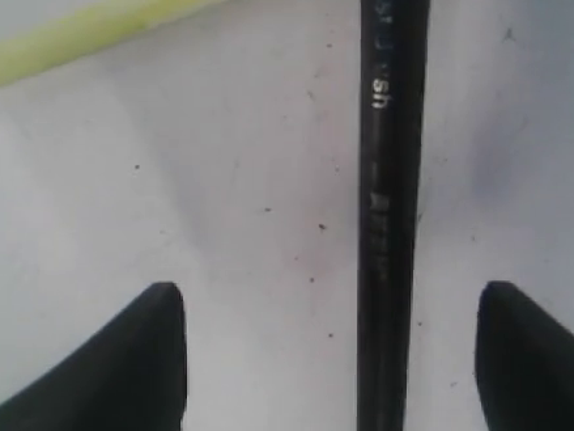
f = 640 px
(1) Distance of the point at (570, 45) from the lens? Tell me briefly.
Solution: From where the picture was taken, the point at (570, 45) is about 12.2 cm away.
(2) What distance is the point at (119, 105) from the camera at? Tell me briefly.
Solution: The point at (119, 105) has a depth from the camera of 12.1 cm.
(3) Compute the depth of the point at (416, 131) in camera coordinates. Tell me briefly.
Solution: In this image, the depth of the point at (416, 131) is roughly 10.3 cm.
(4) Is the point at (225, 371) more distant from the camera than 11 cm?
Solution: yes
